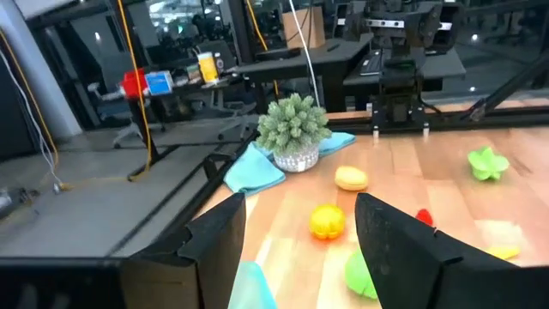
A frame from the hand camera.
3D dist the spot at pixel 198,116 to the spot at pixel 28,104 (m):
2.122
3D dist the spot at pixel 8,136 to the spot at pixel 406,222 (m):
4.698
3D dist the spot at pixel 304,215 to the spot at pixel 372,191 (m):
0.124
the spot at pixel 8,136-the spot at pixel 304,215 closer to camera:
spot at pixel 304,215
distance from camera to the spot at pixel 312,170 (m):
0.562
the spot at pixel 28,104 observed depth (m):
3.517
